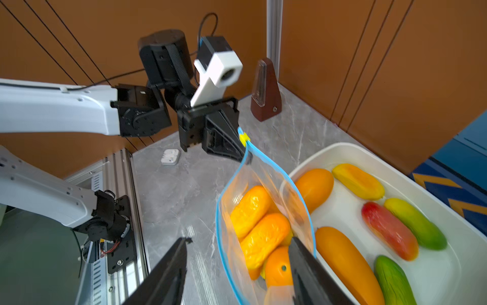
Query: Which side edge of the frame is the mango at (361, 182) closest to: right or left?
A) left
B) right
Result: B
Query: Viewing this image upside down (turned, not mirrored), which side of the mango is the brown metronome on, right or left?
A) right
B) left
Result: A
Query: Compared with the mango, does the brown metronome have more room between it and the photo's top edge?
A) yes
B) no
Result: B
